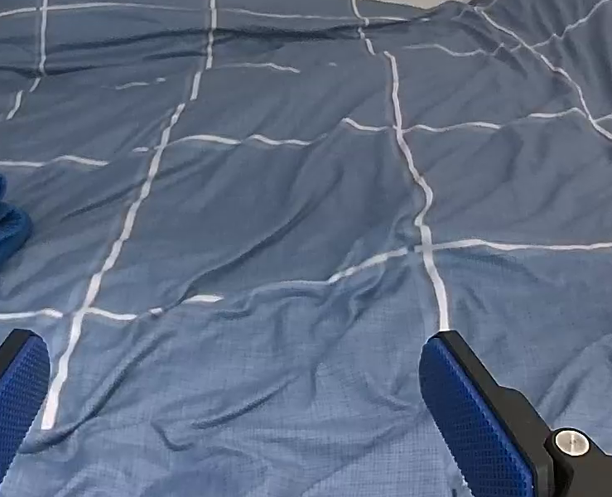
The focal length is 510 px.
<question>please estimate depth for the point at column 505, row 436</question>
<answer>79 millimetres.</answer>
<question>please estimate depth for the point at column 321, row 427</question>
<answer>308 millimetres.</answer>
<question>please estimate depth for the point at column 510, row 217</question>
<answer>498 millimetres.</answer>
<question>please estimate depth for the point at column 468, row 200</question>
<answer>534 millimetres.</answer>
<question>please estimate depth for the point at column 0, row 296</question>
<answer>417 millimetres.</answer>
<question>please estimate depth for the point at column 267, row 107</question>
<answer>675 millimetres.</answer>
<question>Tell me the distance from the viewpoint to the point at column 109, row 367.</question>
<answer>355 millimetres.</answer>
